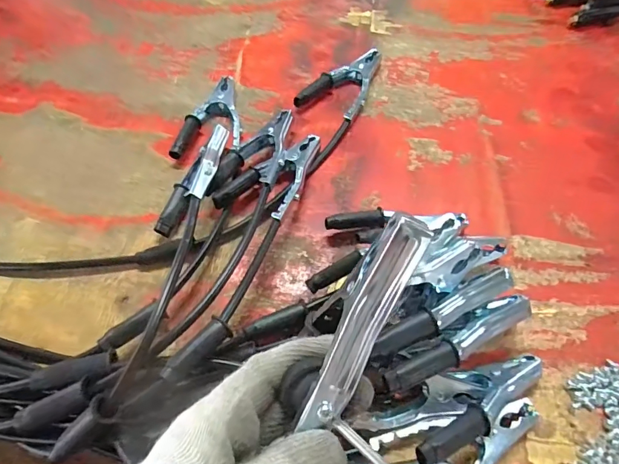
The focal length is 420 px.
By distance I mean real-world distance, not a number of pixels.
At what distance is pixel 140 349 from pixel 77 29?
557mm

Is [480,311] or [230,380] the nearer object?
[230,380]

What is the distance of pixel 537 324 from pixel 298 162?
0.297m

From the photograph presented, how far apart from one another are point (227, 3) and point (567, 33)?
1.783 feet

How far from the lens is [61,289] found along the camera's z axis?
1.430 feet

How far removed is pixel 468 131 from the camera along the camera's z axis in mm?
541

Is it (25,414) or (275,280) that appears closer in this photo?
(25,414)

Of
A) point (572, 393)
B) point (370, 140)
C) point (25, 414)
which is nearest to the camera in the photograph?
point (25, 414)

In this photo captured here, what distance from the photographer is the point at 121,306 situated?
432 mm

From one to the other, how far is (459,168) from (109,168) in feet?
1.381

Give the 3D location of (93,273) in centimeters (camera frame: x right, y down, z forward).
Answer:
(-22.7, 4.4, 44.4)

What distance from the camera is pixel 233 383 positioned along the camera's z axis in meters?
0.208

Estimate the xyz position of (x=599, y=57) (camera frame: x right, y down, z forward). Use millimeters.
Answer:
(403, -242, 588)

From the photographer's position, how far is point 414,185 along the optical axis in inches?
19.63

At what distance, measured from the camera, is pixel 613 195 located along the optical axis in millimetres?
463

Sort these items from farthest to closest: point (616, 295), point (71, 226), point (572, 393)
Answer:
point (71, 226) → point (616, 295) → point (572, 393)

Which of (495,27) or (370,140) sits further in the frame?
(495,27)

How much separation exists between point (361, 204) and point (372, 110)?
15.6 centimetres

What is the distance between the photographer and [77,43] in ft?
2.073

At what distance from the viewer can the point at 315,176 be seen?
1.662 feet

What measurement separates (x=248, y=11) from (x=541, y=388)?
2.193 feet

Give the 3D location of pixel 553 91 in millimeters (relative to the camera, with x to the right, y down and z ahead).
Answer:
(327, -188, 567)

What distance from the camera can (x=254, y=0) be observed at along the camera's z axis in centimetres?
72.0
